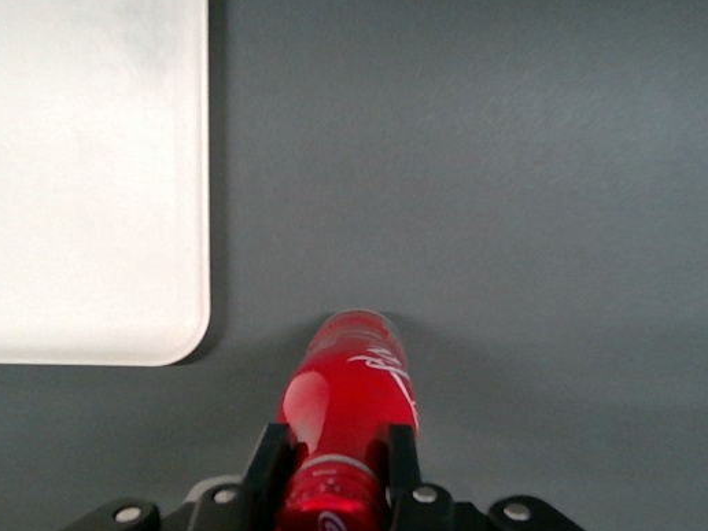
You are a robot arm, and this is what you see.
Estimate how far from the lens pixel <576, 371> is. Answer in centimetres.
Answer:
32.2 cm.
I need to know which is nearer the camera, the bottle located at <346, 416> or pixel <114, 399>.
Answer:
The bottle located at <346, 416>.
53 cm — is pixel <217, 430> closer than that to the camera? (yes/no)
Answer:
Yes.
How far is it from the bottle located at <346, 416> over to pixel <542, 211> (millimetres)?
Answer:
211 mm.
